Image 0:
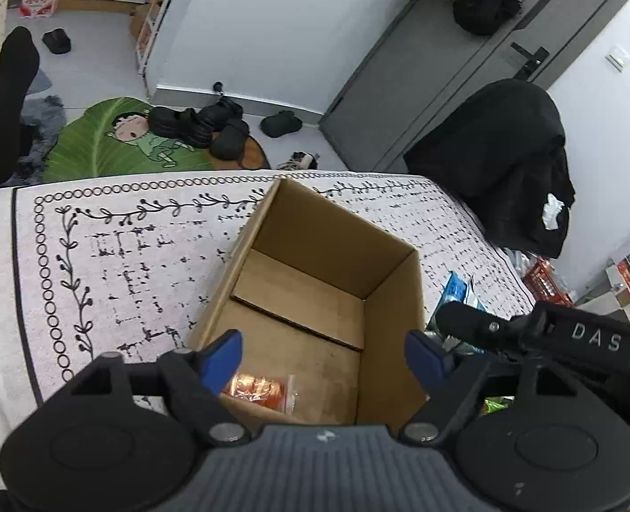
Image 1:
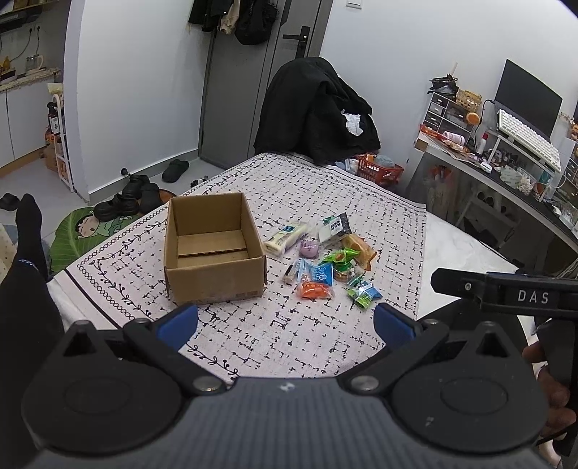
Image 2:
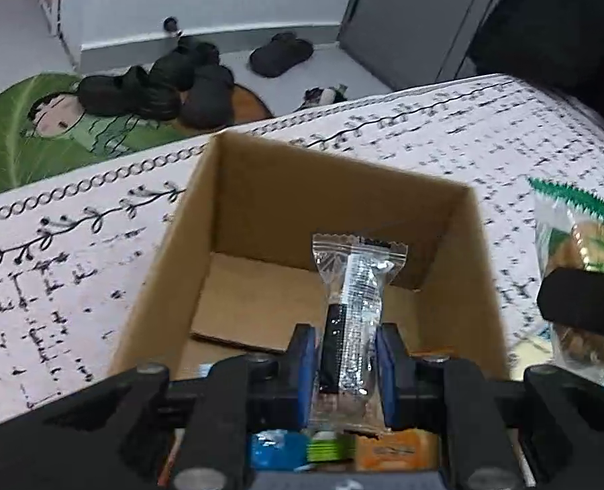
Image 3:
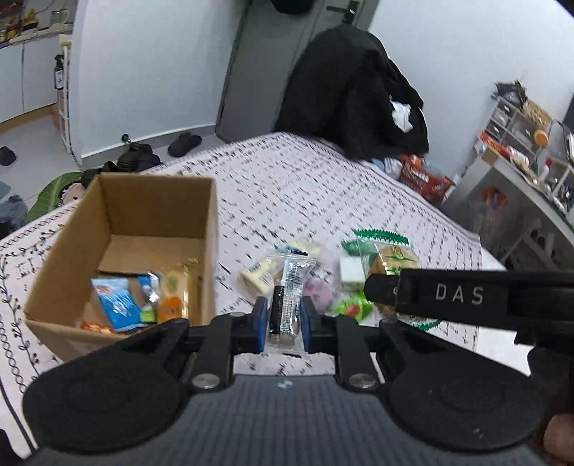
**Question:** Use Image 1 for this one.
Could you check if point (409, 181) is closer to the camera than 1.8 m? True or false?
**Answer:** true

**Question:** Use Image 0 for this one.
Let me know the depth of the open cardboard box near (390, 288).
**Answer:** It's 0.322 m away.

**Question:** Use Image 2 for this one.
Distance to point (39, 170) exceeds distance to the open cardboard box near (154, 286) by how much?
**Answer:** 0.725 m behind.

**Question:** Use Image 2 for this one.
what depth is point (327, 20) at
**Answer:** Its depth is about 1.568 m.

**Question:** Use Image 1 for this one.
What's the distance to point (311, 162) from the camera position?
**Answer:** 0.922 m or so.

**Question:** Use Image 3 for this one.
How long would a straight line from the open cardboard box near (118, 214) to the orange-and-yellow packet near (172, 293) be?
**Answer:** Roughly 0.149 m in a straight line.

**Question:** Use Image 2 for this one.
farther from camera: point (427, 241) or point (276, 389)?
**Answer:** Looks like point (427, 241).

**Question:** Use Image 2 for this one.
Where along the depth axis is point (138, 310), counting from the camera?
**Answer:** Maybe 0.181 m.

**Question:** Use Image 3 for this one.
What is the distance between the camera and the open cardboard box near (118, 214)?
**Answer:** 0.291 m.

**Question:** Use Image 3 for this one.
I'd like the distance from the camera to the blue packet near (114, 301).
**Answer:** The blue packet near (114, 301) sits about 0.213 m away.

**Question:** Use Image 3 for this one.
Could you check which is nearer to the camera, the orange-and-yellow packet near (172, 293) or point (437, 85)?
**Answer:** The orange-and-yellow packet near (172, 293).

